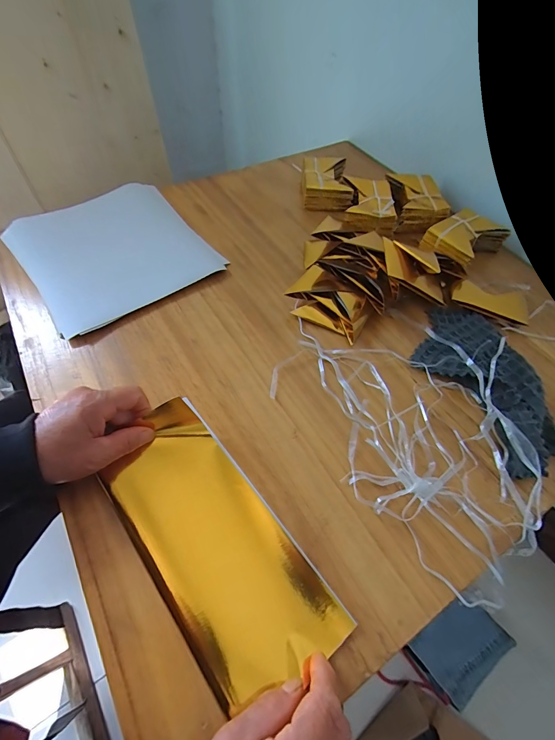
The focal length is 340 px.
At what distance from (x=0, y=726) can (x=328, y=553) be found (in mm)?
298

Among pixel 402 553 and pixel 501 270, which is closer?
pixel 402 553

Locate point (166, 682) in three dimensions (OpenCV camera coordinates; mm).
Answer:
(-77, 217, 233)

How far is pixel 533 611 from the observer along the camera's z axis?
0.73 m

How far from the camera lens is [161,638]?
24.6cm

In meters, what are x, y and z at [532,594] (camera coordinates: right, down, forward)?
(0.562, 0.496, 0.739)

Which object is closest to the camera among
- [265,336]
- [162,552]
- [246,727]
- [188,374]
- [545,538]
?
[246,727]

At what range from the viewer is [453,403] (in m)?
0.36

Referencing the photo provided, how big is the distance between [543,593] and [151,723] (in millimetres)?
873

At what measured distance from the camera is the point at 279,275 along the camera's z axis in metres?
0.48

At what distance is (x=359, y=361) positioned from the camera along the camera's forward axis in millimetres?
388

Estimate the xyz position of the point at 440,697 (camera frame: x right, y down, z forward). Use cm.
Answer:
(27.4, 55.2, 56.5)

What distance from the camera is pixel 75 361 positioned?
0.37 meters

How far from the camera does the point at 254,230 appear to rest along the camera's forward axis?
522 millimetres

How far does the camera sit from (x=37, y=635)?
557 mm

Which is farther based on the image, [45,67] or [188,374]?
[45,67]

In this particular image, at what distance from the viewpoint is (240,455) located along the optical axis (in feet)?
1.07

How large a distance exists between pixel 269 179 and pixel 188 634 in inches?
25.07

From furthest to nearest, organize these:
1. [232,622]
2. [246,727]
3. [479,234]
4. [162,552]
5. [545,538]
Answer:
[545,538] > [479,234] > [162,552] > [232,622] > [246,727]

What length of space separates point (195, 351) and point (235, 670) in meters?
0.29

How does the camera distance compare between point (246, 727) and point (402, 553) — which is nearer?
point (246, 727)

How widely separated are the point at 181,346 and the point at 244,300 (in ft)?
0.36

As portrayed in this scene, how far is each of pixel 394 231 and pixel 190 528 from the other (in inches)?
19.57
